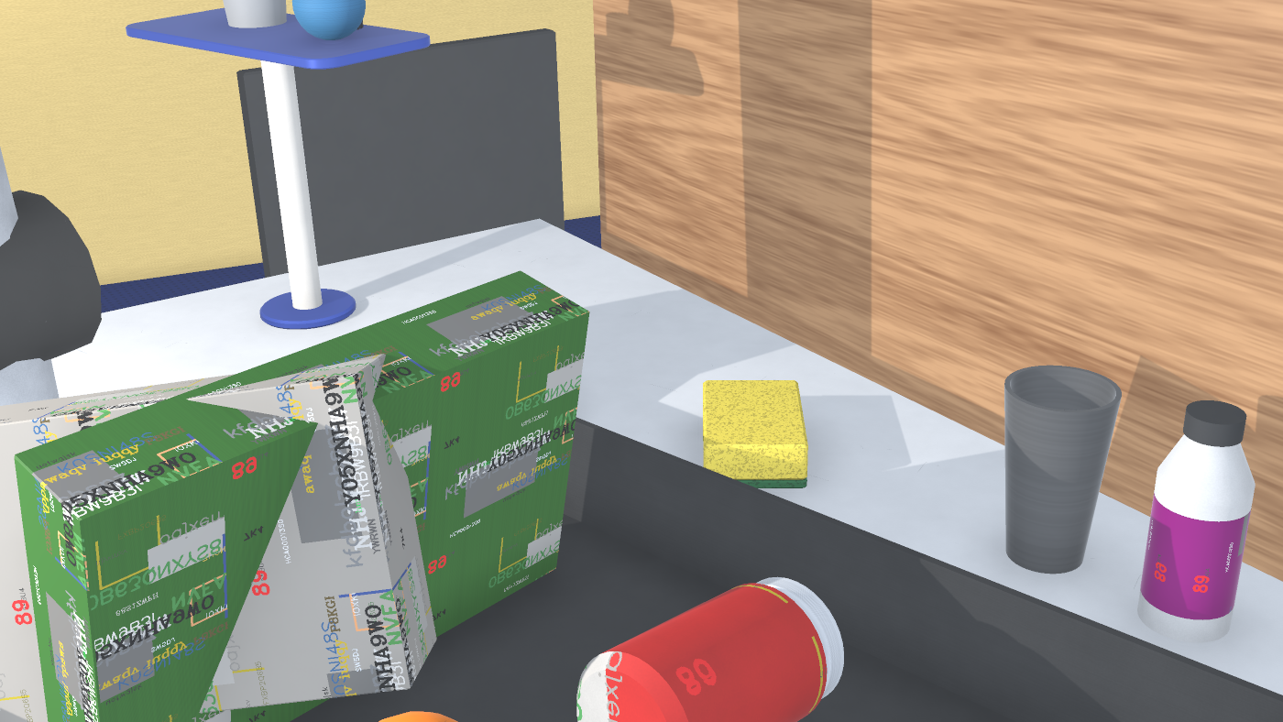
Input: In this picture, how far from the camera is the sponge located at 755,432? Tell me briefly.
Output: Depth: 941 mm.
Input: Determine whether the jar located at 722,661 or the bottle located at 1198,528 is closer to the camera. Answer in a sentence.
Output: It looks like the jar is nearer.
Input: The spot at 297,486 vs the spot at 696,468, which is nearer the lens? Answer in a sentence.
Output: It looks like the spot at 297,486 is nearer.
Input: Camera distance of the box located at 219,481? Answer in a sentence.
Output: It's roughly 602 mm from the lens.
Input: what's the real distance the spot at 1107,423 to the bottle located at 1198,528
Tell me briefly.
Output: Somewhere around 80 mm.
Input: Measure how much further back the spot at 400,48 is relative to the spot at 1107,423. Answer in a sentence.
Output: The spot at 400,48 sits 299 mm further back.
